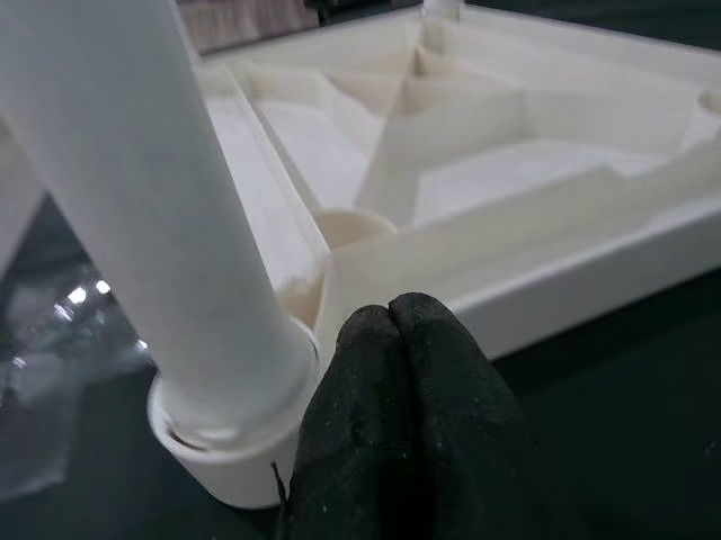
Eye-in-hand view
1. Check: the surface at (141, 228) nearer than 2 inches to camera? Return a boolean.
false
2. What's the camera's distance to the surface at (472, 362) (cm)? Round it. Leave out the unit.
7
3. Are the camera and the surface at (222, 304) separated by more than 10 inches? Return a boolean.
false
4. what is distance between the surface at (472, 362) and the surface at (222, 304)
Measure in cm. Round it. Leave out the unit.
6
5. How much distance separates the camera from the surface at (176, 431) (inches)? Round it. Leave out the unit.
5
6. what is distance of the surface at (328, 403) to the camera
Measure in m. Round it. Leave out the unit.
0.07
